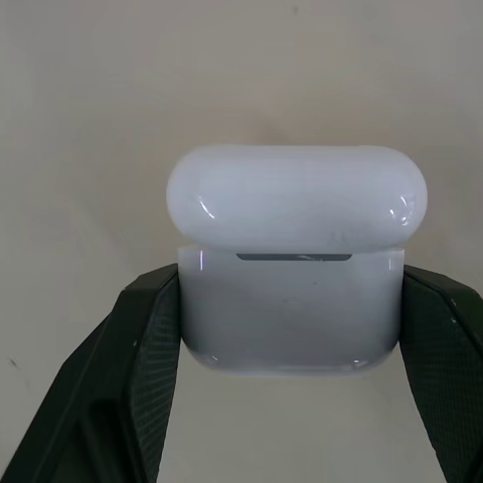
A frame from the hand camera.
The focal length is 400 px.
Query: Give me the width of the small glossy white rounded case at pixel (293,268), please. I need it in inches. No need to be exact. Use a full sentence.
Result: The width across the small glossy white rounded case at pixel (293,268) works out to 2 in.
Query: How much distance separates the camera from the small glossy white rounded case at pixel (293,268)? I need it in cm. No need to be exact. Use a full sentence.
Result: The small glossy white rounded case at pixel (293,268) lies at roughly 8 cm from the camera.
